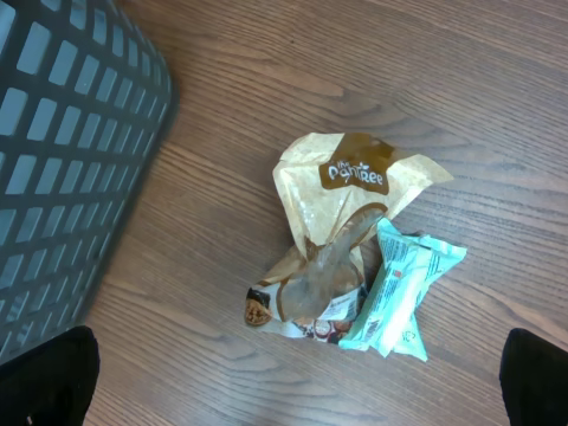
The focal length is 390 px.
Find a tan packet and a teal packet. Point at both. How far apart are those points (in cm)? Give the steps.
Tan packet: pixel (344, 175), depth ≈ 31.2 cm
Teal packet: pixel (418, 256), depth ≈ 33.4 cm
Gap across the image ≈ 9.5 cm
Depth gap = 33.4 - 31.2 = 2.2 cm
Total distance = √(gap across the image² + depth gap²) = √(9.5² + 2.2²) = 9.8 cm
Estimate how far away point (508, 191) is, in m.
0.361
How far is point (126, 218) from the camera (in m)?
0.410
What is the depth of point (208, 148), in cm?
40.7
